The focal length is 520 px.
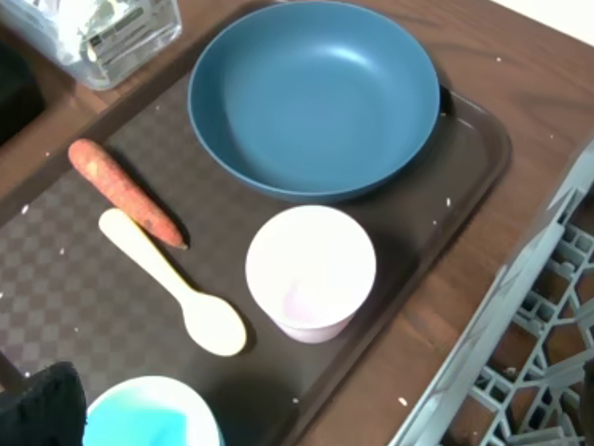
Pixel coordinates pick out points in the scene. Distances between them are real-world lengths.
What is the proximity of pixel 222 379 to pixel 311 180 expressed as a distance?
0.554ft

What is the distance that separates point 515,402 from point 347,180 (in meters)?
0.20

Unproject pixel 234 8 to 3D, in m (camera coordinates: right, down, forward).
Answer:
(-0.063, -0.219, 0.528)

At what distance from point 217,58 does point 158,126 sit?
0.263 ft

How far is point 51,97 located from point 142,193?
0.16 metres

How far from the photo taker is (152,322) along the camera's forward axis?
0.38m

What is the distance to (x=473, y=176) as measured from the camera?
0.42 meters

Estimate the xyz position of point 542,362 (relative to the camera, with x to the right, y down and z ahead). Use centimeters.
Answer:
(16.6, 9.4, 34.2)

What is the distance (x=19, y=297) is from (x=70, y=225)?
0.07 metres

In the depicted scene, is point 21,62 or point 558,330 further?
point 21,62

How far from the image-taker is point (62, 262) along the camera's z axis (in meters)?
0.41

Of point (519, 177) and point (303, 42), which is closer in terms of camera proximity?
point (519, 177)

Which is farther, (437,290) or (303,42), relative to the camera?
(303,42)

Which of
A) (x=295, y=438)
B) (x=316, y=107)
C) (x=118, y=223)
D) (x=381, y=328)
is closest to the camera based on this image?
(x=295, y=438)

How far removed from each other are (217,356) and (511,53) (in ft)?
1.27

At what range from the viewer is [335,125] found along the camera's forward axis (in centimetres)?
45.0

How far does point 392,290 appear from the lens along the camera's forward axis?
38.3 centimetres

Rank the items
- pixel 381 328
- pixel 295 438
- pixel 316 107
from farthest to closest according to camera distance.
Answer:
1. pixel 316 107
2. pixel 381 328
3. pixel 295 438

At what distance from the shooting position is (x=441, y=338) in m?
0.37

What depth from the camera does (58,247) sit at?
16.22 inches

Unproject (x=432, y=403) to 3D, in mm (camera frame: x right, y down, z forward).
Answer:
(77, 102, 289)

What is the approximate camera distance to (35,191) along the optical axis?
0.43m

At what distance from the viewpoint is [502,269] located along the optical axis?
384 mm
